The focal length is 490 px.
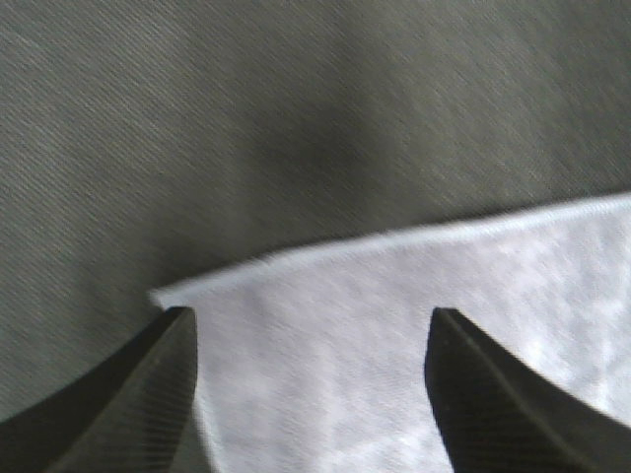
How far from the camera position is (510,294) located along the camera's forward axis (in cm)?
21.1

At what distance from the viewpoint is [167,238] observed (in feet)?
0.62

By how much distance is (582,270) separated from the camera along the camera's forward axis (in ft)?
0.71

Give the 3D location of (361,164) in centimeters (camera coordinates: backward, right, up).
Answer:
(-20.3, 2.0, 2.1)

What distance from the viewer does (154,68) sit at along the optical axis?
0.621ft

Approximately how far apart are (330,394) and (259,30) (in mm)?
149

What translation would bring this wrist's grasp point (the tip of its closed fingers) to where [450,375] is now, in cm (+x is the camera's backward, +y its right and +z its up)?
(1.6, 2.9, -0.3)

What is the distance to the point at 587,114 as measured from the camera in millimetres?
221

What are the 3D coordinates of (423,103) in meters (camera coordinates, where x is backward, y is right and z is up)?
(-0.208, 0.047, 0.047)

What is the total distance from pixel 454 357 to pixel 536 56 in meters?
0.17

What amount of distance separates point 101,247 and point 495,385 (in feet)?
0.49

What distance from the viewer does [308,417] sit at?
7.63 inches

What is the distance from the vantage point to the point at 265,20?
0.648 ft

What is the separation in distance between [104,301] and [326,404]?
95mm

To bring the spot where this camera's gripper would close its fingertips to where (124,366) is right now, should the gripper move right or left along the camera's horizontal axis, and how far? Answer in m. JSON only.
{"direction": "left", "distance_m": 0.034}

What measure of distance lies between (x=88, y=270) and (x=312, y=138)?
100 mm

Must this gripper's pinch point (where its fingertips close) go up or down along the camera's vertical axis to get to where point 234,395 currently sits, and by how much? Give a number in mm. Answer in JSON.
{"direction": "down", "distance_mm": 38}

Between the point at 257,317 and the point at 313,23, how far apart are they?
4.80 inches

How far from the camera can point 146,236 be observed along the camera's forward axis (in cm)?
18.7

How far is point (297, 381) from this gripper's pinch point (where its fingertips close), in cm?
8.1

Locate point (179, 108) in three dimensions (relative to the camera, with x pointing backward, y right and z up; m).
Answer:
(-0.191, -0.052, 0.041)

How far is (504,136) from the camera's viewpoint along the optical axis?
21.4 cm
